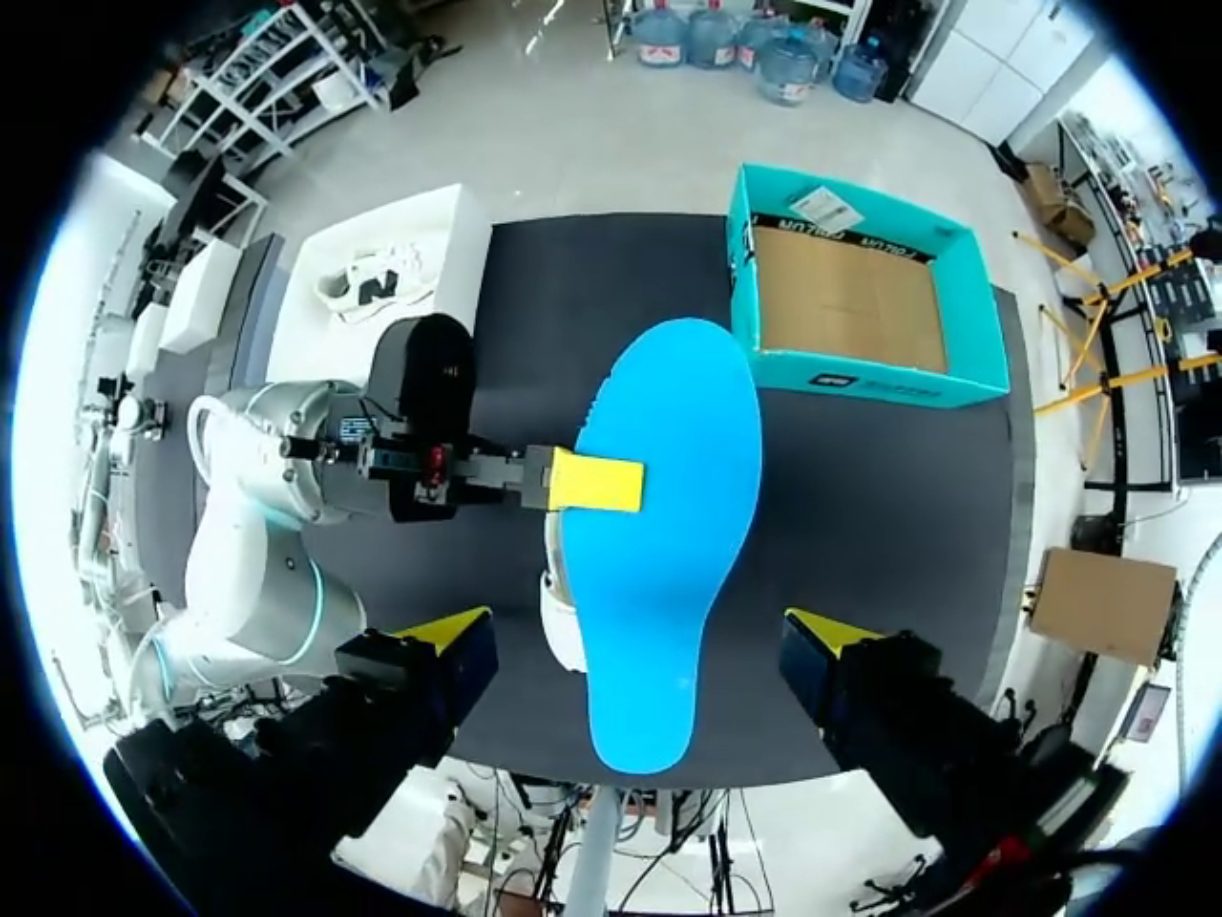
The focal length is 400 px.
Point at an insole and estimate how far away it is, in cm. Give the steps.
Position in the image: (676, 409)
Edge pixels: (562, 527), (733, 559)
Apparent size = √((733 - 562)² + (559 - 527)²) = 174 px
Real size ≈ 8.1 cm
Depth = focal length × real size / apparent size = 400 × 8.1 / 174 = 18.6 cm
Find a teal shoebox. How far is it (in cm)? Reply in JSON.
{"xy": [863, 295], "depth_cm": 53.8}
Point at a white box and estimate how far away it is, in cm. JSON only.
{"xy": [316, 344], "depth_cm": 56.4}
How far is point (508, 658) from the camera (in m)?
0.561
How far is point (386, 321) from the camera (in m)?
0.586
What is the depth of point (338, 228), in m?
0.457
